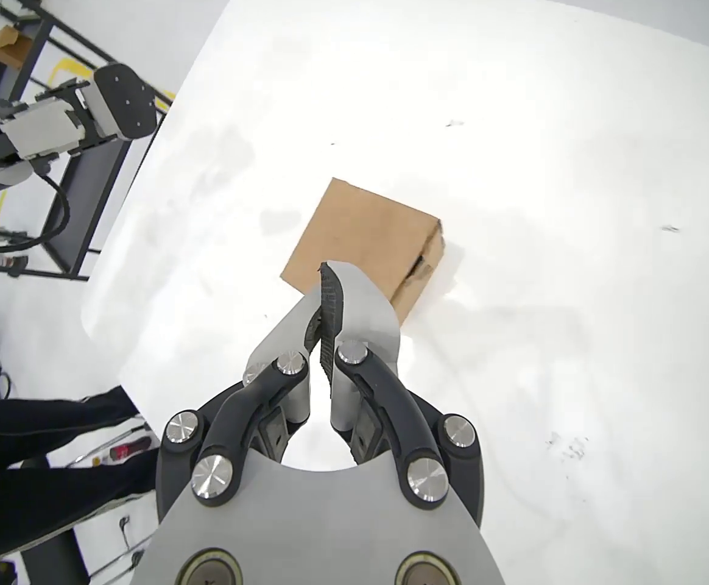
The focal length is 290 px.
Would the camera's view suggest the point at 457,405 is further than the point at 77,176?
No

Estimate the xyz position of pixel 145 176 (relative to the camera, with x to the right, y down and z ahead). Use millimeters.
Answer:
(-317, -170, 398)

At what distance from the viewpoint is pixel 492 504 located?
0.224 m

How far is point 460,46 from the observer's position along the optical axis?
0.847ft

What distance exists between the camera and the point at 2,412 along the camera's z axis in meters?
0.578

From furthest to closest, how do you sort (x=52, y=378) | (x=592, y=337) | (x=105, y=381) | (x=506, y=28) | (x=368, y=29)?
(x=52, y=378) → (x=105, y=381) → (x=368, y=29) → (x=506, y=28) → (x=592, y=337)

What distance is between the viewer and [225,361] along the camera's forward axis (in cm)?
32.0

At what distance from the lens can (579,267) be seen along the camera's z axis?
0.720ft

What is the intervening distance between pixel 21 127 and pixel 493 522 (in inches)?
15.63

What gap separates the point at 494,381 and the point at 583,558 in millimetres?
132

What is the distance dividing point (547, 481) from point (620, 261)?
0.164 metres

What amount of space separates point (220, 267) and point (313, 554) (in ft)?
1.095

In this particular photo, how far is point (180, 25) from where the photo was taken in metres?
1.422

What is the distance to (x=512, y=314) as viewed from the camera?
9.14 inches

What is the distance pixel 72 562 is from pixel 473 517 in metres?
1.289

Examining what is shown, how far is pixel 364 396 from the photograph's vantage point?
0.266 feet

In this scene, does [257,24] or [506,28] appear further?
[257,24]

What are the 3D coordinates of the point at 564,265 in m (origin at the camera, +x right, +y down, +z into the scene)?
(0.152, -0.018, 0.223)

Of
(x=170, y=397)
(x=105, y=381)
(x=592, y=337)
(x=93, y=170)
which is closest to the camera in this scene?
(x=592, y=337)

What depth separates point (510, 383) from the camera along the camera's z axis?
22.9 cm

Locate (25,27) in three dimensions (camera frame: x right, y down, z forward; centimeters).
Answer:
(-97.0, -79.6, 65.6)

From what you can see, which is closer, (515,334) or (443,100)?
(515,334)

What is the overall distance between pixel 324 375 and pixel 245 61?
399 mm
